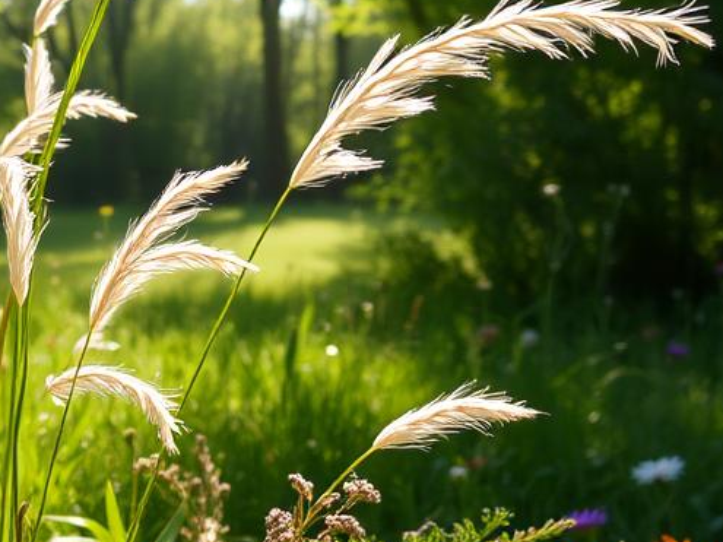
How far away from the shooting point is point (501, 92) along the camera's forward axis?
8479 mm

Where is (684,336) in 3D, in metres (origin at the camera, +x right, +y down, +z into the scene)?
(1.72, 0.35, 6.46)

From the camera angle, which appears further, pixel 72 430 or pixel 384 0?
pixel 384 0

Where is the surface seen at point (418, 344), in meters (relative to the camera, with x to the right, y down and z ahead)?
(0.23, 0.31, 4.95)

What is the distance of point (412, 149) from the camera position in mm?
9647

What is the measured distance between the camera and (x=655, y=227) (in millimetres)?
8171

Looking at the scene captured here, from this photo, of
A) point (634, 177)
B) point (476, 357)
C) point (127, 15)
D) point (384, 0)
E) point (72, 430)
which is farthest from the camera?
point (127, 15)

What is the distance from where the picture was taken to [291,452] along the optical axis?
3.12 meters

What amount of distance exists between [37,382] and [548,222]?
5.31 m

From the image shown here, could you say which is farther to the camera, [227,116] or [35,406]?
[227,116]

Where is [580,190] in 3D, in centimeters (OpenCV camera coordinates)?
(143, -54, 786)

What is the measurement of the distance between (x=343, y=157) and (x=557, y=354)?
378 centimetres

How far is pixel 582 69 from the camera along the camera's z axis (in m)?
8.01

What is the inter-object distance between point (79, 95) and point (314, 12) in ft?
137

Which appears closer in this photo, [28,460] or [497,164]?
[28,460]

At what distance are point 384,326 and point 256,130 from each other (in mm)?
39420

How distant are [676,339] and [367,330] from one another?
1942 mm

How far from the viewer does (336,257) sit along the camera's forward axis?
13.5 m

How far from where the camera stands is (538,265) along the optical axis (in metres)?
8.16

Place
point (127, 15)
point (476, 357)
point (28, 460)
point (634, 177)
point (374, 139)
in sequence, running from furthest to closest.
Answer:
1. point (127, 15)
2. point (374, 139)
3. point (634, 177)
4. point (476, 357)
5. point (28, 460)

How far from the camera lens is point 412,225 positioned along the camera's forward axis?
434 inches

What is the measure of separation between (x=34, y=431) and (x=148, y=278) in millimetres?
1791

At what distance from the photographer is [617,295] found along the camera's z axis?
27.1 feet
